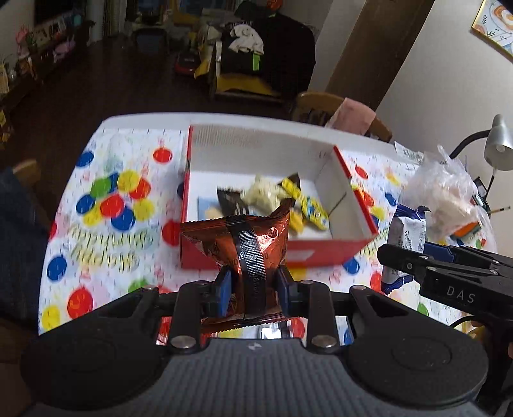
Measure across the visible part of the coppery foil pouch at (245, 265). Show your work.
Physical size ~ 7.0 cm
Edge pixels: (235, 216), (258, 322)
Apparent size = sqrt((258 - 235)**2 + (322 - 216)**2) = 108 px
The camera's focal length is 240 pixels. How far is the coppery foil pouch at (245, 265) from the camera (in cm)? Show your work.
Distance from the camera = focal length * physical size / apparent size = 240 * 7.0 / 108 = 15.6 cm
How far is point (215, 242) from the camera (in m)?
0.15
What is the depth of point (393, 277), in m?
0.18
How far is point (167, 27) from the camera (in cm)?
227.3
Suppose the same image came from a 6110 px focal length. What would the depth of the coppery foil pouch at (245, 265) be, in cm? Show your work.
Distance from the camera = focal length * physical size / apparent size = 6110 * 7.0 / 108 = 396.0 cm
